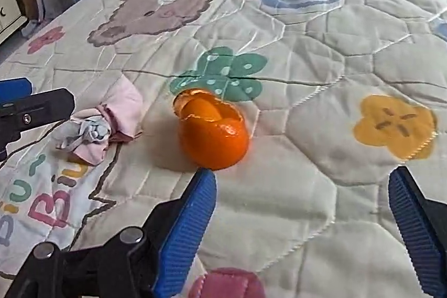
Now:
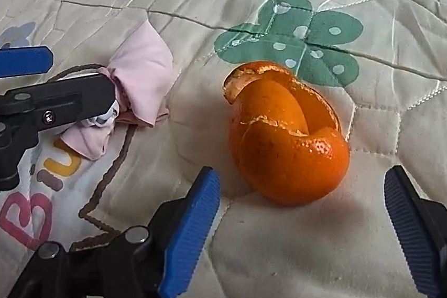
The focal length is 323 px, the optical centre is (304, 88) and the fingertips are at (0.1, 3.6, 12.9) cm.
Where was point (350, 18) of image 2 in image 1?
[259, 56]
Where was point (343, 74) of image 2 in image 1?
[251, 92]
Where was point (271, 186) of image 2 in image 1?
[203, 157]
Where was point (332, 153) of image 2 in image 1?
[236, 133]
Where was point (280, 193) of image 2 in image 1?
[208, 161]
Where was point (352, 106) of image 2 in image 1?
[256, 111]
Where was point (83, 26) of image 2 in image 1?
[76, 85]
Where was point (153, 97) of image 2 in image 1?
[132, 121]
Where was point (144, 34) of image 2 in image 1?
[122, 83]
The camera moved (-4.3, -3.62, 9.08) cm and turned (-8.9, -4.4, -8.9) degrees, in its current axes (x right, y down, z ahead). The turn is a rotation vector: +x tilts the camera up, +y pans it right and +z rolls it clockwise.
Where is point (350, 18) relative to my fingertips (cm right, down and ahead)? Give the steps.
Match in image 1: (259, 56)
Lens distortion: small
Corrected for the turn = (259, 56) rotated by (8.9, 4.4, 8.9) degrees = (293, 0)
Disparity in x = 293 − 350 = -57 px
Pixels from centre = 293 − 304 = -11 px
Depth = (focal length × move right − pixels from centre × move ahead) ÷ disparity = (323 × (-4.3) − (-11) × 9.08) ÷ (-57) = (-1388.9 − (-99.88)) ÷ (-57) = -1289.02 ÷ (-57) = 22.6 cm
Right of the camera ≈ 3.4 cm
Down from the camera ≈ -5.0 cm
From the fingertips = (right, down, depth) − fingertips = (3.4, -5.0, 22.6) − (0.1, 3.6, 12.9) = (3.3, -8.6, 9.7) cm
Would closing now pinch that exact spot? no
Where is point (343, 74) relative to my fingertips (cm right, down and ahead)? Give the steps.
Match in image 1: (251, 92)
Lens distortion: small
Corrected for the turn = (251, 92) rotated by (8.9, 4.4, 8.9) degrees = (280, 35)
Disparity in x = 280 − 343 = -63 px
Pixels from centre = 280 − 304 = -24 px
Depth = (focal length × move right − pixels from centre × move ahead) ÷ disparity = (323 × (-4.3) − (-24) × 9.08) ÷ (-63) = (-1388.9 − (-217.92)) ÷ (-63) = -1170.98 ÷ (-63) = 18.6 cm
Right of the camera = (x − centre x) × depth ÷ focal length = (343 − 304) × 18.6 ÷ 323 = 2.2 cm
Down from the camera = (y − centre y) × depth ÷ focal length = (74 − 88) × 18.6 ÷ 323 = -0.8 cm
From the fingertips = (right, down, depth) − fingertips = (2.2, -0.8, 18.6) − (0.1, 3.6, 12.9) = (2.1, -4.4, 5.7) cm
Would closing now pinch that exact spot? no
